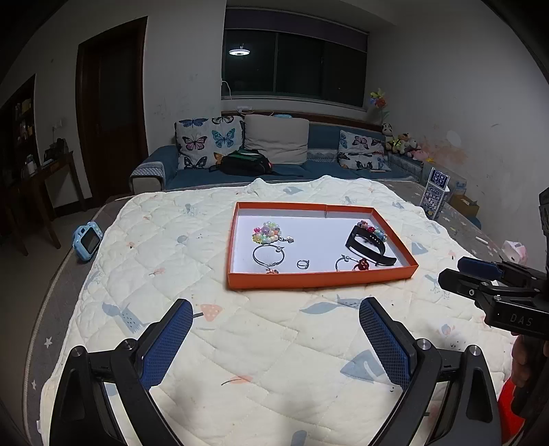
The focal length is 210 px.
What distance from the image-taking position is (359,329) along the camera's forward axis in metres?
0.23

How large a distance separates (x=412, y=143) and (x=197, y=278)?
8.122 ft

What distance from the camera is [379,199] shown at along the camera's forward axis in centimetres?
53.0

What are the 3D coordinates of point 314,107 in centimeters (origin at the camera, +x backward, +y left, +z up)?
(-234.6, -51.6, 171.7)

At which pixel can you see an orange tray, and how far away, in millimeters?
[319,280], 272 millimeters

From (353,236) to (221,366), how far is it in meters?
0.29

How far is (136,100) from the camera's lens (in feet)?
4.54

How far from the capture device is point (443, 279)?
142mm

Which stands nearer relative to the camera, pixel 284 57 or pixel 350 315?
pixel 350 315

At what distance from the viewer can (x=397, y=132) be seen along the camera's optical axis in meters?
2.04

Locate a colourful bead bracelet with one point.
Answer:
[372,230]

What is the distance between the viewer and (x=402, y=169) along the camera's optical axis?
1880 mm

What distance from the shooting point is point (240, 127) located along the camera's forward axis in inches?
66.04

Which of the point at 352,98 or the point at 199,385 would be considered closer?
the point at 199,385

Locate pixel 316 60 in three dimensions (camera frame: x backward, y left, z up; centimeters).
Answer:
(-206.5, -56.0, 243.2)

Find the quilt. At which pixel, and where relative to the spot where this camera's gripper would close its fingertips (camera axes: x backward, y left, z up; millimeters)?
(240, 343), offset (-80, 38, -80)

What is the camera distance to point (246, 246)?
0.34 metres

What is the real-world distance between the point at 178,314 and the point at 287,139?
1961 mm

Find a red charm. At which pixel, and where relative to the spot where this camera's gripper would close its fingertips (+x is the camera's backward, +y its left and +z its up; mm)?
[364, 264], offset (-182, -142, -6)

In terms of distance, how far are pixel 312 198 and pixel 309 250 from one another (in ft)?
0.65

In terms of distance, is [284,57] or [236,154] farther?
[284,57]

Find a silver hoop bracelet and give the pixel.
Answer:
[268, 255]

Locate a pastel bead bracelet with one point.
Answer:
(269, 233)
